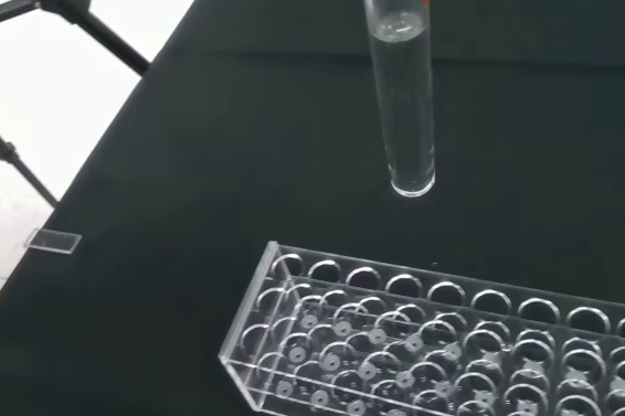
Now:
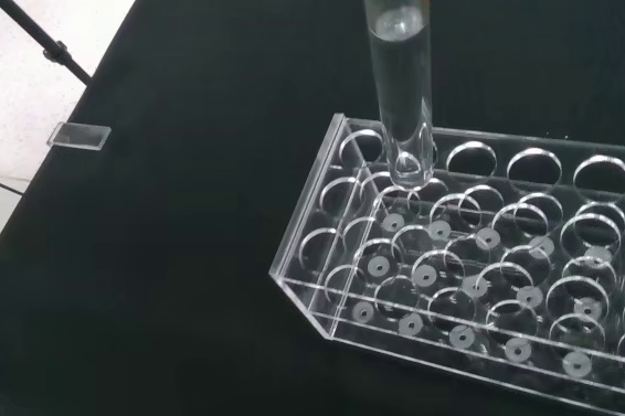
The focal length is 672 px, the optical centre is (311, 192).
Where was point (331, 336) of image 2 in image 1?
[259, 407]
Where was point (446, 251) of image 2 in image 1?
[346, 343]
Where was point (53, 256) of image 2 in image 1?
[28, 342]
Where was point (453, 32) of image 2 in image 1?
[358, 177]
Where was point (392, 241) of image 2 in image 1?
[308, 335]
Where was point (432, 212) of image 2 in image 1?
[336, 315]
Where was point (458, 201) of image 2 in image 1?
[355, 308]
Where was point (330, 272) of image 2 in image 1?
[262, 356]
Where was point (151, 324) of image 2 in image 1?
[113, 399]
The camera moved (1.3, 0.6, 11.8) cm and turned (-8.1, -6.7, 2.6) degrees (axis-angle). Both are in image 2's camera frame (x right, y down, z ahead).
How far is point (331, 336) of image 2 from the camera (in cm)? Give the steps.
Same point in image 1: (259, 407)
Lens distortion: small
With the camera's turn undone = (259, 407) rotated by (8.1, 6.7, -2.6) degrees = (346, 306)
Shift in y = 306 − 336 = -30 px
Pixels from centre = 306 − 192 = 114 px
Depth = (focal length × move down − pixels from centre × move ahead) / shift = (672 × 0.6 − 114 × 11.8) / (-30) = (403.2 − 1345.2) / (-30) = -942 / (-30) = 31.4 cm
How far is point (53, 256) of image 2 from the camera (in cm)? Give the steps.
Same point in image 1: (28, 342)
Lens distortion: small
With the camera's turn undone = (28, 342) rotated by (8.1, 6.7, -2.6) degrees = (126, 251)
Shift in x = 126 − 53 = 73 px
Pixels from centre = 126 − 311 = -185 px
Depth = (focal length × move right − pixels from centre × move ahead) / shift = (672 × 1.3 − (-185) × 11.8) / 73 = (873.6 − (-2183)) / 73 = 3056.6 / 73 = 41.9 cm
